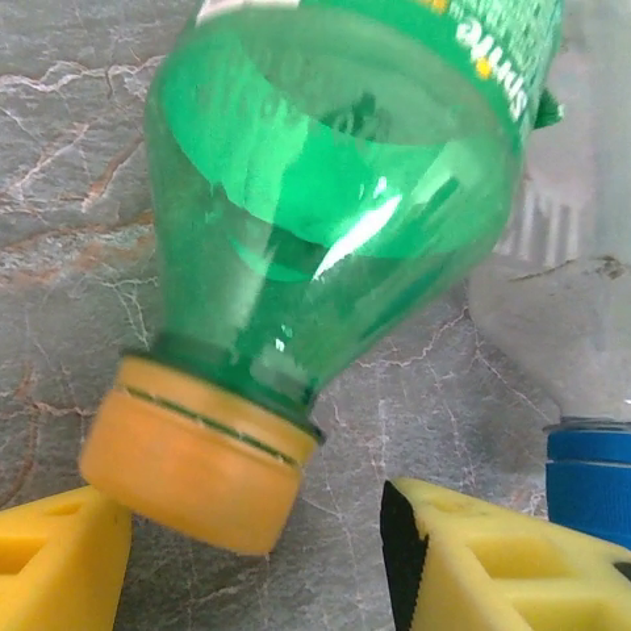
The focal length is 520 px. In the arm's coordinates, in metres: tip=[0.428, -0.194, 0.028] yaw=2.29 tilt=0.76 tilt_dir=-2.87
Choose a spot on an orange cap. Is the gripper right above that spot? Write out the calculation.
Orange cap: at (184, 452)
Going straight down, the gripper lands at: (227, 499)
Error right in the picture ≈ -0.020 m
Error up in the picture ≈ 0.011 m
Picture right, in the arm's axes = (cos(yaw), sin(yaw)) = (cos(2.29), sin(2.29)) = (-0.659, 0.752)
Picture up, in the arm's axes = (-sin(yaw), cos(yaw)) = (-0.752, -0.659)
Move = error right * picture right + error up * picture up = -0.020 * (-0.659, 0.752) + 0.011 * (-0.752, -0.659) = (0.005, -0.022) m
Goal = tip + move = (0.428, -0.194) + (0.005, -0.022) = (0.433, -0.216) m
Length of the move = sqrt(0.005^2 + (-0.022)^2) = 0.023 m
Lined up (within 0.02 m)? 0.023 >= 0.02, so no
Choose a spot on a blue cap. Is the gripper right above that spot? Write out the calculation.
Blue cap: at (607, 473)
Going straight down, the gripper lands at: (227, 499)
Error right in the picture ≈ 0.063 m
Error up in the picture ≈ 0.005 m
Picture right, in the arm's axes = (cos(yaw), sin(yaw)) = (cos(2.29), sin(2.29)) = (-0.659, 0.752)
Picture up, in the arm's axes = (-sin(yaw), cos(yaw)) = (-0.752, -0.659)
Move = error right * picture right + error up * picture up = 0.063 * (-0.659, 0.752) + 0.005 * (-0.752, -0.659) = (-0.045, 0.044) m
Goal = tip + move = (0.428, -0.194) + (-0.045, 0.044) = (0.383, -0.150) m
Length of the move = sqrt((-0.045)^2 + 0.044^2) = 0.063 m
Lined up (within 0.02 m)? 0.063 >= 0.02, so no
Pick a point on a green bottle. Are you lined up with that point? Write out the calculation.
Green bottle: at (335, 141)
Going straight down, the gripper lands at: (227, 499)
Error right in the picture ≈ -0.005 m (measured in the arm's xy plane; from this camera angle, the point appears right of the landing spot)
Error up in the picture ≈ 0.048 m
Picture right, in the arm's axes = (cos(yaw), sin(yaw)) = (cos(2.29), sin(2.29)) = (-0.659, 0.752)
Picture up, in the arm's axes = (-sin(yaw), cos(yaw)) = (-0.752, -0.659)
Move = error right * picture right + error up * picture up = -0.005 * (-0.659, 0.752) + 0.048 * (-0.752, -0.659) = (-0.033, -0.035) m
Goal = tip + move = (0.428, -0.194) + (-0.033, -0.035) = (0.395, -0.229) m
Length of the move = sqrt((-0.033)^2 + (-0.035)^2) = 0.048 m
Lined up (within 0.02 m)? 0.048 >= 0.02, so no
